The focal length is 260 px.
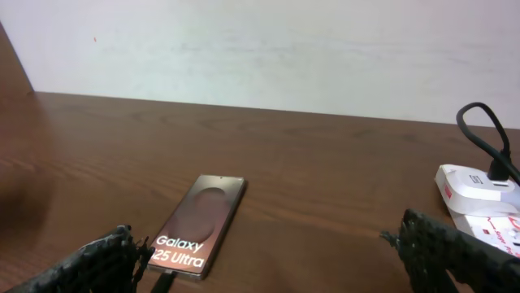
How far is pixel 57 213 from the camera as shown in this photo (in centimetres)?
36.0

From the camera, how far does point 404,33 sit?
47.7 centimetres

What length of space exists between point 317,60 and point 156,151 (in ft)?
1.212

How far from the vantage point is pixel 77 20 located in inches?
26.55

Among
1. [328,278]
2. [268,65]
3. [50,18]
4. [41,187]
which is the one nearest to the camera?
[328,278]

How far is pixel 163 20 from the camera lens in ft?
1.985

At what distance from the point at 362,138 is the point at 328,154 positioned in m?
0.090

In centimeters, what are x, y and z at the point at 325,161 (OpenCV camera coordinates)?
(11.1, 2.7, 43.2)

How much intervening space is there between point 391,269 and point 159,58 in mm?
648

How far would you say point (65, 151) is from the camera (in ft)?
1.671

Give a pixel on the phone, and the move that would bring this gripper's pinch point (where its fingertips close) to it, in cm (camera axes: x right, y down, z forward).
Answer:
[203,220], offset (-6.6, 5.6, 22.5)

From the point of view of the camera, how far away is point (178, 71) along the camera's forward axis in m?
0.658

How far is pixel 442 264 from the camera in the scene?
69mm

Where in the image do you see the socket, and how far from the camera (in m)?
(476, 191), 0.277 m

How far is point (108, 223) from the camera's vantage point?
33.8 centimetres

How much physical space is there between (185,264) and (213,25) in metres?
0.493

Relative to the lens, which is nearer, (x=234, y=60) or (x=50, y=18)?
(x=234, y=60)

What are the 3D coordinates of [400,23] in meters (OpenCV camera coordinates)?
(0.257, -0.219, 0.472)

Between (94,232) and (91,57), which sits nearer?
(94,232)
